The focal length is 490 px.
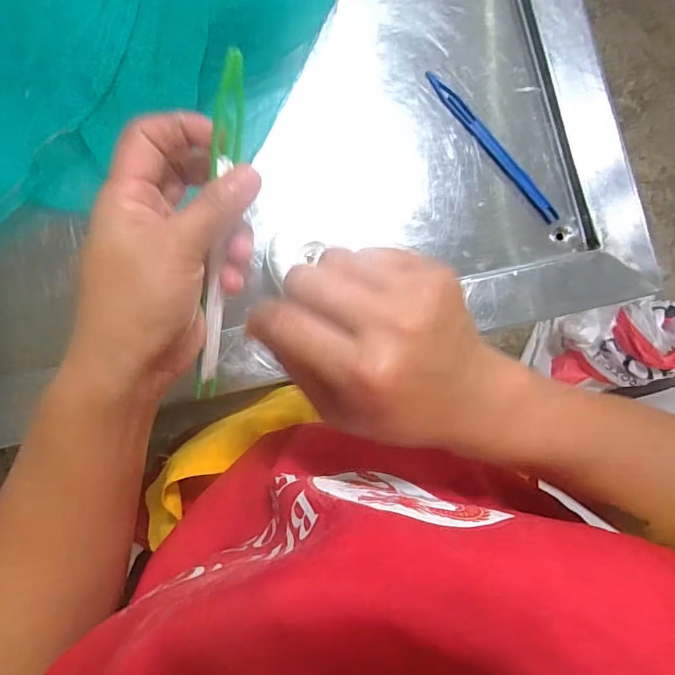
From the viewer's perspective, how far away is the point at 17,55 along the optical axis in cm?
37.9

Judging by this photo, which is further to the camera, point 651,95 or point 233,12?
point 651,95

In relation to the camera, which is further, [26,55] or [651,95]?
[651,95]

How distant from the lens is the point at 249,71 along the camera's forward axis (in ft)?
1.372

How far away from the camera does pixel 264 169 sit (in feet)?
1.447

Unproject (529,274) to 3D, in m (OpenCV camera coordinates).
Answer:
(0.172, -0.056, 0.435)

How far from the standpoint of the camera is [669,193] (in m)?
1.503

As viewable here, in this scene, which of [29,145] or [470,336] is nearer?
[470,336]

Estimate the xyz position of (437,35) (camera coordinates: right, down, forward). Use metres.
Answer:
(0.096, -0.289, 0.466)

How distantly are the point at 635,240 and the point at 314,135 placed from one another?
0.313m

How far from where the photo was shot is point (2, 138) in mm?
387

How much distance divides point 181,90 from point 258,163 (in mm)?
83

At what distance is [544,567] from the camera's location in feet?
0.553

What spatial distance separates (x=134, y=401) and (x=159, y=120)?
132 mm

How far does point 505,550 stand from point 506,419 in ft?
0.228

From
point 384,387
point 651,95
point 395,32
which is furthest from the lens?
point 651,95

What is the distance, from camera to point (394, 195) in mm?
460

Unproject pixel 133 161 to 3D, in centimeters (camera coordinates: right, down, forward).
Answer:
(-9.4, -8.2, 22.6)

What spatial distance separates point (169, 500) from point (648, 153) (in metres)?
1.636

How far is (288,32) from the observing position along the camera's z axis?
0.421 meters

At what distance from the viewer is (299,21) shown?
42.2cm

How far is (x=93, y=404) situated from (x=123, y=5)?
13.67 inches

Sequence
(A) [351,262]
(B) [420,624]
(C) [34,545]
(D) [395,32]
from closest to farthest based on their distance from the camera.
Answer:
(B) [420,624]
(A) [351,262]
(C) [34,545]
(D) [395,32]
